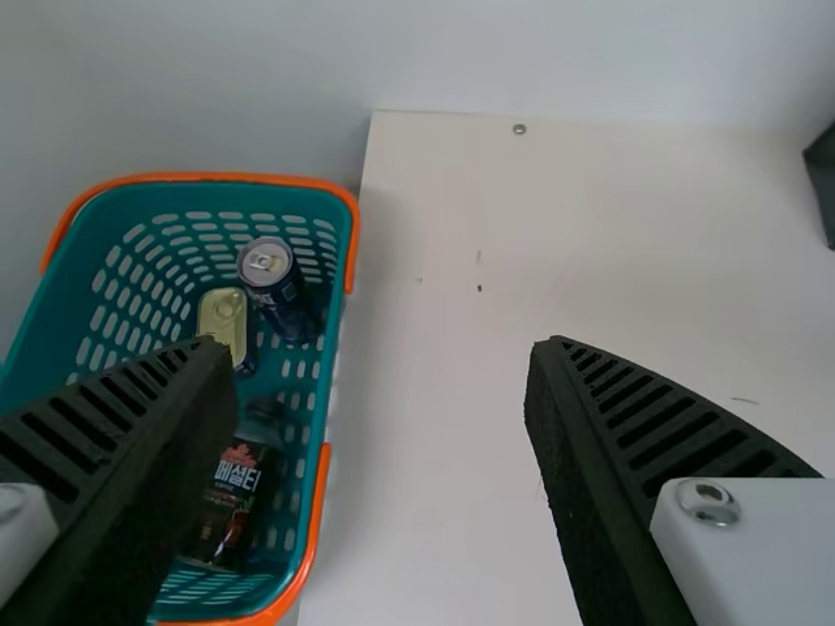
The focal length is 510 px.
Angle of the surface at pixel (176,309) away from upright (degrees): 10
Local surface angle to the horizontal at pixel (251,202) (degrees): 83
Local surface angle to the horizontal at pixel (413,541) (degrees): 0
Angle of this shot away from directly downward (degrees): 24
